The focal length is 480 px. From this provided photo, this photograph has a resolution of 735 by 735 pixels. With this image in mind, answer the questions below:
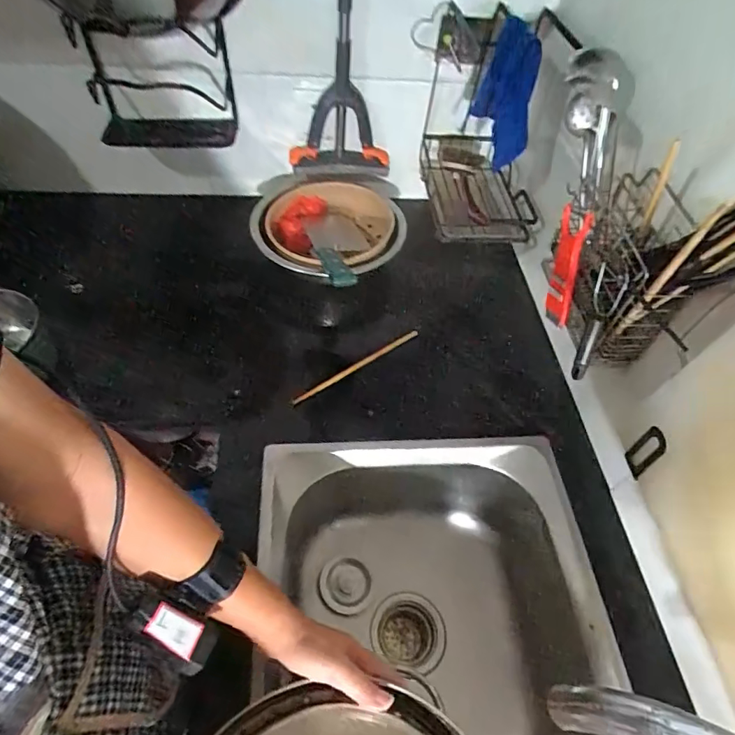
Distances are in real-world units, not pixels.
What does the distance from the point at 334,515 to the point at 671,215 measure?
0.60m

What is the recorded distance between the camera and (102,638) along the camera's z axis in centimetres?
37.4

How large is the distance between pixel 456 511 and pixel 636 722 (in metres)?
0.54

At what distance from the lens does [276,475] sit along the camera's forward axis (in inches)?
24.76

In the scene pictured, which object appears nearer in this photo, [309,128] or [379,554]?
[379,554]

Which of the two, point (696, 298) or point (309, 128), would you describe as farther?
point (309, 128)

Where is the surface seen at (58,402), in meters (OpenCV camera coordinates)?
(-0.207, 0.023, 0.323)

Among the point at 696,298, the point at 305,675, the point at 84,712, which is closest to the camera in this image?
the point at 84,712

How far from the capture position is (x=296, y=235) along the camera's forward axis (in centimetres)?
84.8

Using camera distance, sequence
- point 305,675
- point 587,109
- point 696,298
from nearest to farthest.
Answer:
point 305,675 → point 696,298 → point 587,109

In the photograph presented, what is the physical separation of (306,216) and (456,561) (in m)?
0.64

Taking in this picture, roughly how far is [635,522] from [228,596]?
495mm

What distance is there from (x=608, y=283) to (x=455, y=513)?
0.42 meters

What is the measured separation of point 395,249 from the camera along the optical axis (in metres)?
0.80

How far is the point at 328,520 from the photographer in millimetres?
752

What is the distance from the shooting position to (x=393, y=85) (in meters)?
0.85

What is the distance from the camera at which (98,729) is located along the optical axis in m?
0.35

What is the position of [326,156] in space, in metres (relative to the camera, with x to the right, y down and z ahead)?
(-0.076, -0.393, 0.900)

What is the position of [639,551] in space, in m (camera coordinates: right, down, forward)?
(0.331, 0.224, 0.589)

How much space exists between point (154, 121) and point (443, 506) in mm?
791

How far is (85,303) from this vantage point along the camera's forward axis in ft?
2.84

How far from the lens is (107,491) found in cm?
34.3

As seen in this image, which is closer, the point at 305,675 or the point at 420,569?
the point at 305,675
